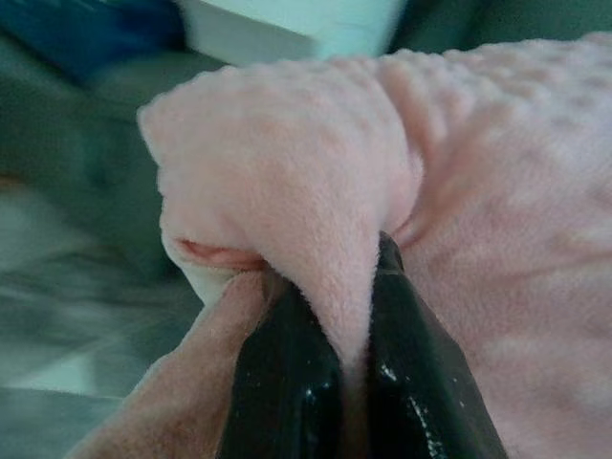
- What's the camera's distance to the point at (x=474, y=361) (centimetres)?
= 7.8
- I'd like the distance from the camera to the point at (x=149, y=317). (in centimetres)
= 94.9
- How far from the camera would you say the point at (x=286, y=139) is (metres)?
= 0.078
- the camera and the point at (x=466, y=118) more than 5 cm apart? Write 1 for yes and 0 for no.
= 1
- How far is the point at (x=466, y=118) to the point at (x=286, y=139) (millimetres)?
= 65
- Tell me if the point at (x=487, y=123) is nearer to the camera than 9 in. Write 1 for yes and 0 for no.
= 1
